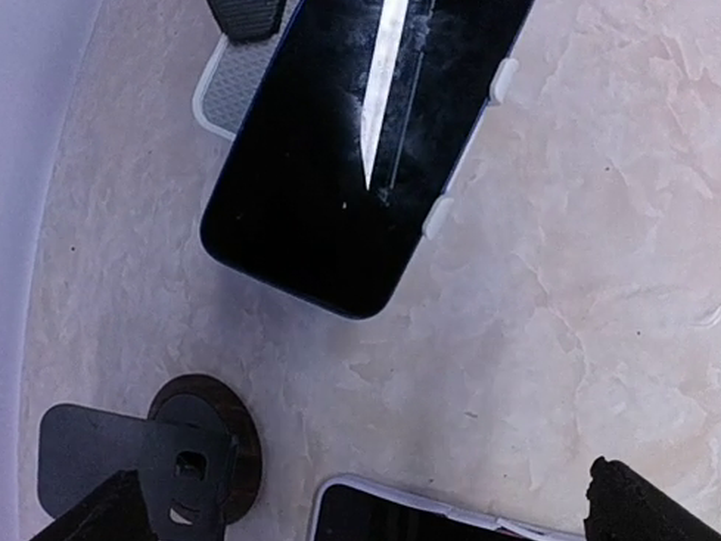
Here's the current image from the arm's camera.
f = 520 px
Q: Which is nearer to the camera, would you say: the spot at (406, 366) or the spot at (67, 382)?
A: Comparing the spot at (406, 366) and the spot at (67, 382), the smaller distance from the camera belongs to the spot at (406, 366).
Q: Checking: how far is the spot at (46, 314) from my camera right now?
A: The spot at (46, 314) lies at roughly 394 mm from the camera.
Q: Which is the more distant of the spot at (142, 196) and the spot at (465, 313)?
A: Seen from the camera, of the spot at (142, 196) and the spot at (465, 313) the further one is the spot at (142, 196).
